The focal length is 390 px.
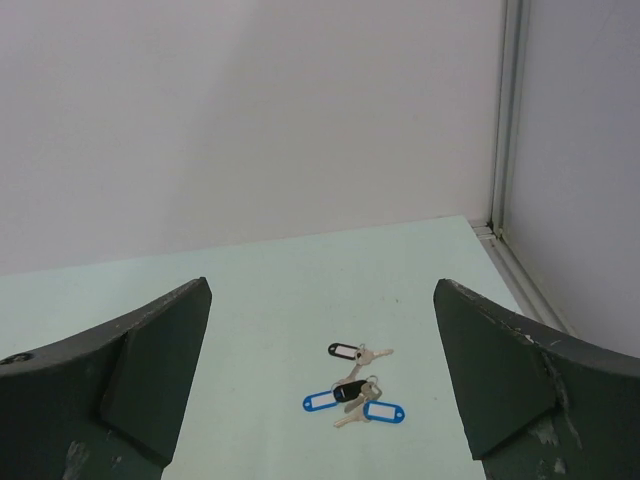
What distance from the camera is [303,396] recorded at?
1.640 feet

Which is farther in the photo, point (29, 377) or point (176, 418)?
point (176, 418)

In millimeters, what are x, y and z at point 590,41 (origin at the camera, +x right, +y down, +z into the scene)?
(317, -240, 461)

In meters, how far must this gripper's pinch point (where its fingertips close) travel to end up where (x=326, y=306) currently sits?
0.494

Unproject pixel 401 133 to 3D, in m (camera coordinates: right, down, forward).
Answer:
(0.141, -0.199, 0.714)

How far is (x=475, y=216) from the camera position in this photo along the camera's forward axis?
807mm

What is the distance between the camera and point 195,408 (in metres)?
0.509

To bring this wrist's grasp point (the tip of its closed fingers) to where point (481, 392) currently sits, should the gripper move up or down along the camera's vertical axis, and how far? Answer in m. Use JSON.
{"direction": "down", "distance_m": 0.024}

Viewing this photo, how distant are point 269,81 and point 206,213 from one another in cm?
29.6

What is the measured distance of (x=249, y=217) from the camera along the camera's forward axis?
0.809 meters

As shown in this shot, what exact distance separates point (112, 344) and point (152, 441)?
0.033 meters

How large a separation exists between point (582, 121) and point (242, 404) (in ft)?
1.864

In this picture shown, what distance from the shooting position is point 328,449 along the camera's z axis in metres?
0.437

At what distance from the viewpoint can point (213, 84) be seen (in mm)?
668

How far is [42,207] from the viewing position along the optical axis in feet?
2.613

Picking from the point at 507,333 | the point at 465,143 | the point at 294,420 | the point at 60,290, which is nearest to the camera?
the point at 507,333

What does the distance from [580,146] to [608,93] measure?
0.262ft

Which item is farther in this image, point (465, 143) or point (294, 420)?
point (465, 143)

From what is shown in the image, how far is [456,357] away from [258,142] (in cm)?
65.9

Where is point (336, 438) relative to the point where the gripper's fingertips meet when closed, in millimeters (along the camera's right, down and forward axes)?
(15, 207, 296)

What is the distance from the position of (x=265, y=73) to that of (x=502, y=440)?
2.201ft

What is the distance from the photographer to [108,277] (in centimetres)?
81.2

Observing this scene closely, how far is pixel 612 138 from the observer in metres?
0.443

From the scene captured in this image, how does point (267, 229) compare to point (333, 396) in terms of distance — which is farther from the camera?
point (267, 229)

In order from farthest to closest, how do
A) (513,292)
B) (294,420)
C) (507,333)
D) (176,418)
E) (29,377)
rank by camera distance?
(513,292) → (294,420) → (176,418) → (507,333) → (29,377)

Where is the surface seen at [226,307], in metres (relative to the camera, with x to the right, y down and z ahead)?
(-0.168, 0.111, 0.671)

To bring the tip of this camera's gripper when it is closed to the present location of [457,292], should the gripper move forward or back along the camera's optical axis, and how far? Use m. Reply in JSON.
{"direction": "back", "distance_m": 0.024}
